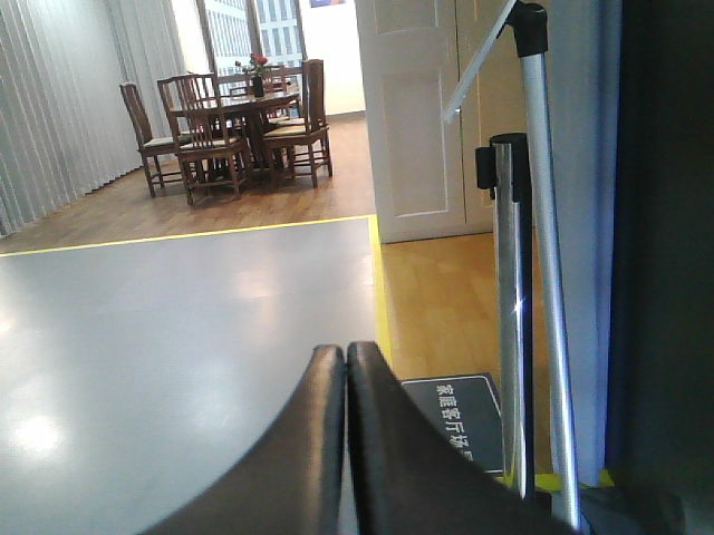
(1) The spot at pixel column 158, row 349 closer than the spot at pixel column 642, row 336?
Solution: No
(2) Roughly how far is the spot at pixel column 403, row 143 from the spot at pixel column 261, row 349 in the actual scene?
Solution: 4.3 feet
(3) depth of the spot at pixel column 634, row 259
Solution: 3.3 feet
